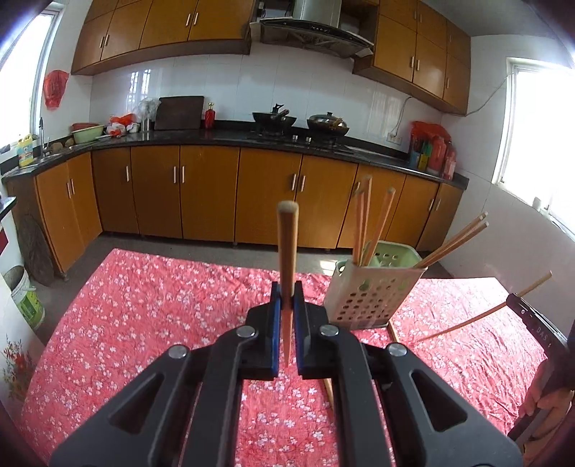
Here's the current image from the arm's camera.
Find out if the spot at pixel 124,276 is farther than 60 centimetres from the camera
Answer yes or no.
no
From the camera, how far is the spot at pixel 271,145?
124 centimetres
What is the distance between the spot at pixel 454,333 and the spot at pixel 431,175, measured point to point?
155 centimetres
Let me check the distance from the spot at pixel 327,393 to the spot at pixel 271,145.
126 centimetres
